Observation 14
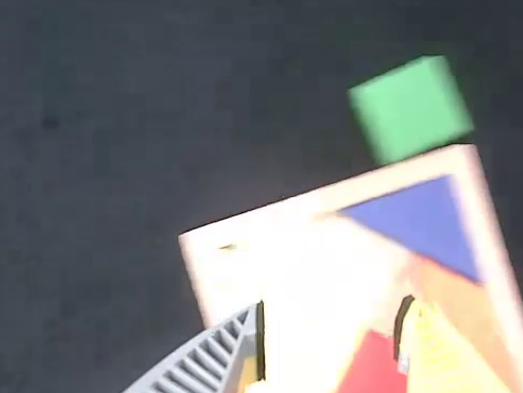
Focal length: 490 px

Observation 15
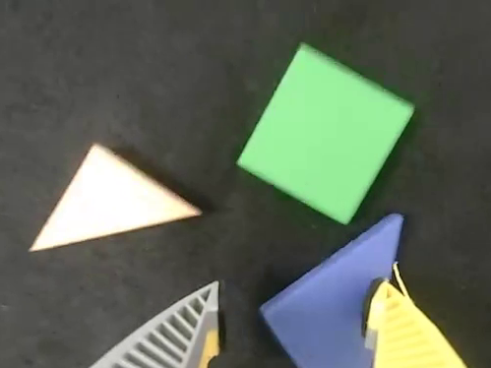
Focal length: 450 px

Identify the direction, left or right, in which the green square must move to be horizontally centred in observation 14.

left

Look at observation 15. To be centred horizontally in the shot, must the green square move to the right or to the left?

left

